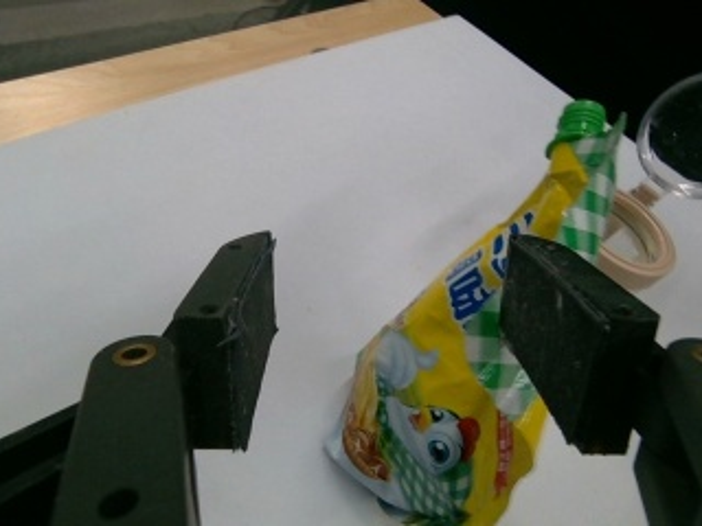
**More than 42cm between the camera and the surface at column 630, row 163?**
Yes

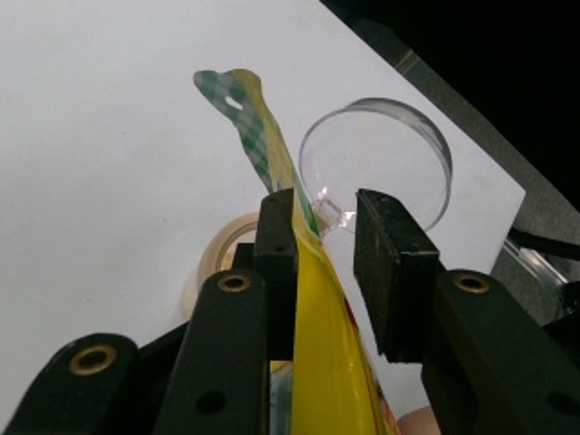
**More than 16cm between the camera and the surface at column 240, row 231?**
Yes

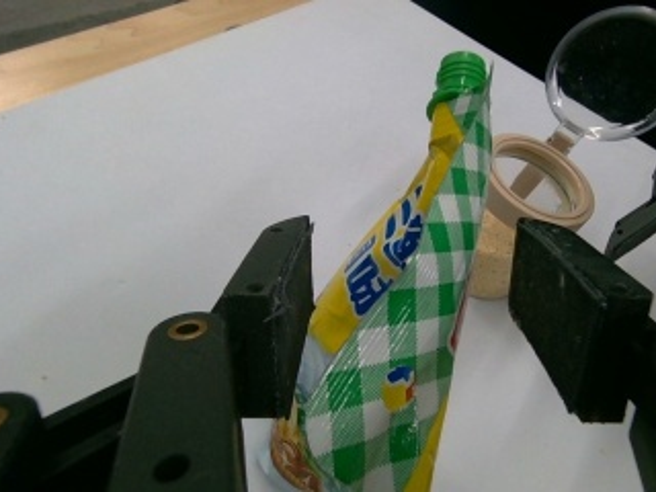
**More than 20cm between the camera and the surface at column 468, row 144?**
No

